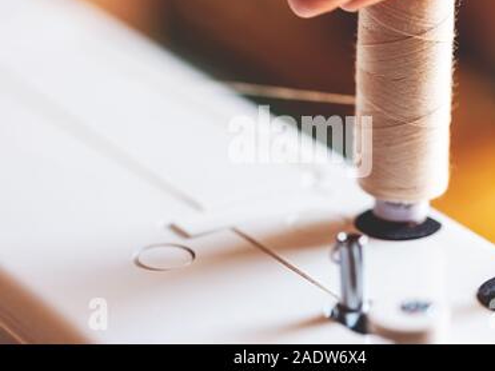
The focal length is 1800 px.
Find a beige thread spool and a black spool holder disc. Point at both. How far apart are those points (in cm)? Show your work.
Beige thread spool: pixel (407, 92), depth ≈ 43.7 cm
Black spool holder disc: pixel (394, 227), depth ≈ 45.7 cm
Offset in the image plane ≈ 3.4 cm
Depth offset = 45.7 − 43.7 = 2.0 cm
Distance = √(offset in the image plane² + depth offset²) = √(3.4² + 2.0²) = 3.9 cm
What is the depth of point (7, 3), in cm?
63.9
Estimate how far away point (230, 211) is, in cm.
47.3
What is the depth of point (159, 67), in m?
0.577
